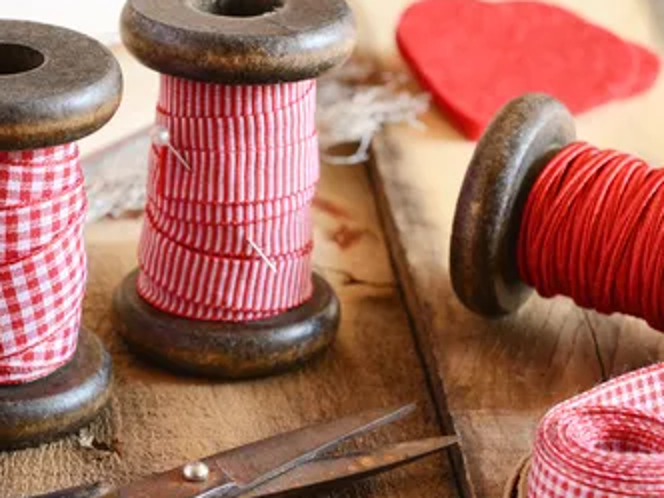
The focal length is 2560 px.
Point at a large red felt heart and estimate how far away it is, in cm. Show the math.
Location: (517, 57)
Edges: (397, 45), (657, 71)
Apparent span = √((657 − 397)² + (71 − 45)²) = 261 px
True span ≈ 7.1 cm
Distance = focal length × true span / apparent span = 2560 × 7.1 / 261 = 69.6 cm
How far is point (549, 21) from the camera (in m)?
0.720
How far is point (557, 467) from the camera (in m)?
0.468
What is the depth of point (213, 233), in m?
0.550
